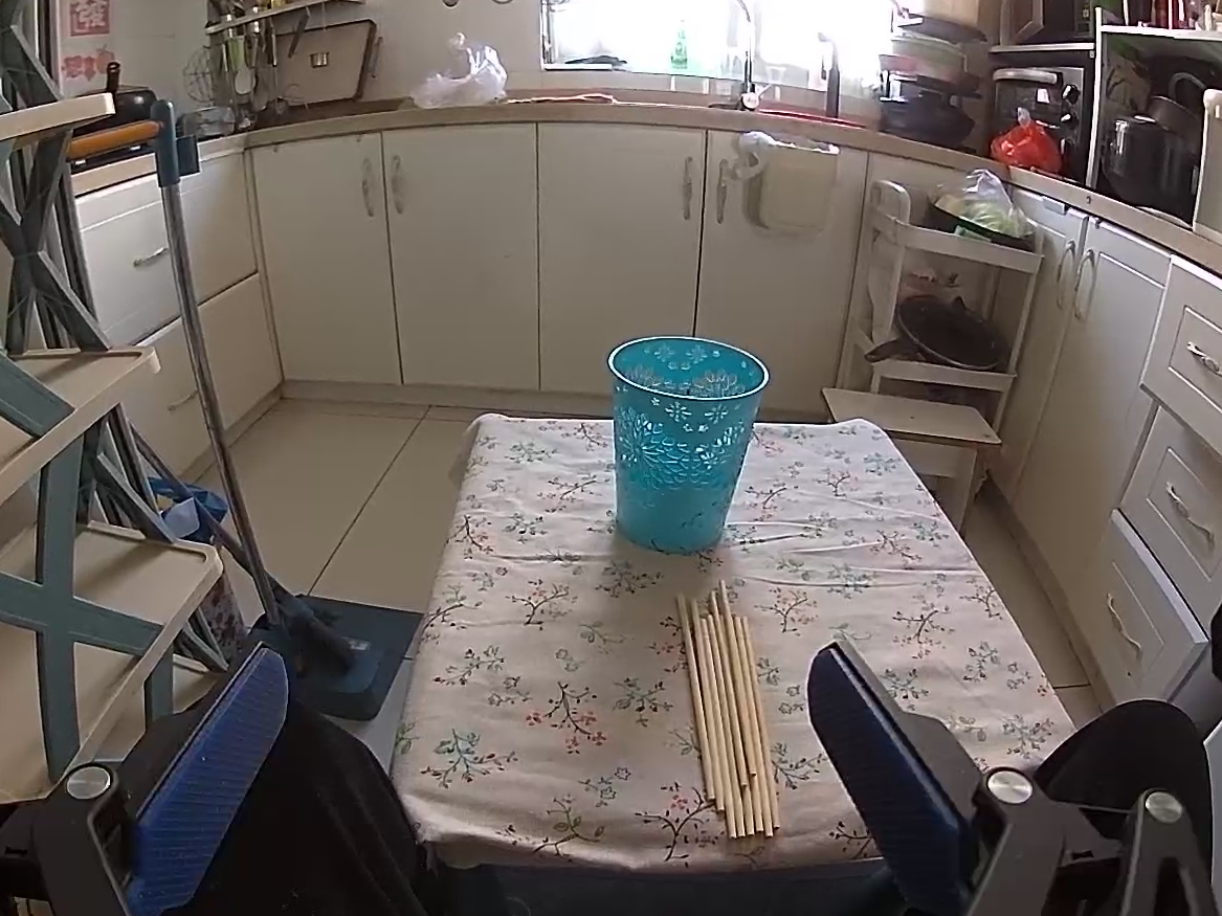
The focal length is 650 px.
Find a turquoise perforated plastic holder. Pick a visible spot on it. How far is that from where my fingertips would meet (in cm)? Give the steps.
Where the fingertips would meet: pixel (541, 634), depth ≈ 13.1 cm
Turquoise perforated plastic holder: pixel (686, 443), depth ≈ 49.7 cm
Forward = object depth - fingertip depth = 49.7 - 13.1 = 36.6 cm
Right of the fingertips ≈ 11.3 cm
Down from the fingertips ≈ -5.3 cm
Distance = √(forward² + right² + down²) = √(36.6² + 11.3² + (-5.3)²) = 38.7 cm
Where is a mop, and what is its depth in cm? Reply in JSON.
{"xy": [352, 662], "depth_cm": 90.9}
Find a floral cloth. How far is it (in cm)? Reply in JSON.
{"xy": [537, 624], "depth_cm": 49.0}
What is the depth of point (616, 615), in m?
0.50
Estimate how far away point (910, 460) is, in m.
1.15
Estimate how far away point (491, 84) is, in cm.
143.8
